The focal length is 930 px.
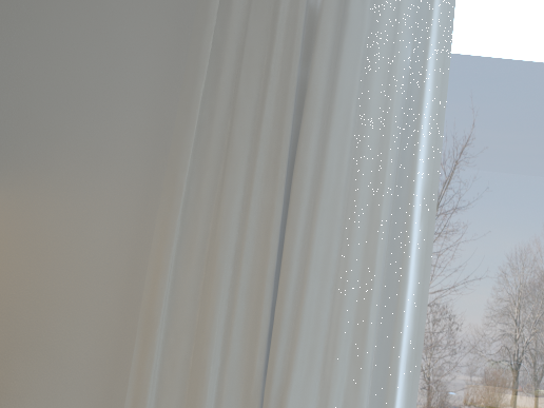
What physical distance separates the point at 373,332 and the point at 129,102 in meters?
0.94

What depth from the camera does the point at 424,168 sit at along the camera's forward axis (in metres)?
2.47

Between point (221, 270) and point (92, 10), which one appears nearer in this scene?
point (221, 270)

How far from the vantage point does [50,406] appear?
8.54 feet

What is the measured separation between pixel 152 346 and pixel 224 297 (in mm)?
227

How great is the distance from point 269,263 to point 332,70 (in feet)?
1.79

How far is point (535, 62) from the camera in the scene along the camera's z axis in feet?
8.47

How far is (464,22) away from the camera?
263 centimetres

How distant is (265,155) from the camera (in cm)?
252

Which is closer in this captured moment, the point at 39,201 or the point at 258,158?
the point at 258,158

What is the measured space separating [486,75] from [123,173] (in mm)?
1052

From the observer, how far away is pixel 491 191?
8.41ft

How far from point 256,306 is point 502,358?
688 millimetres

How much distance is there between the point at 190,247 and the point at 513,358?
930 mm

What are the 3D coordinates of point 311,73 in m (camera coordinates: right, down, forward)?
(0.11, -0.35, 2.49)

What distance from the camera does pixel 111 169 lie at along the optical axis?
8.70ft

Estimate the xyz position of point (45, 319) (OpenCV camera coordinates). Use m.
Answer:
(-0.61, 0.32, 2.63)

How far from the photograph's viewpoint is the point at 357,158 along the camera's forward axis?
245 centimetres

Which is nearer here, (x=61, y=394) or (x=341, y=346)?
(x=341, y=346)

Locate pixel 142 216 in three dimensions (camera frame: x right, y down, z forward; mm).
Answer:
(-351, 35, 2621)

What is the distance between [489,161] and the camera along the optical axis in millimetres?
2572
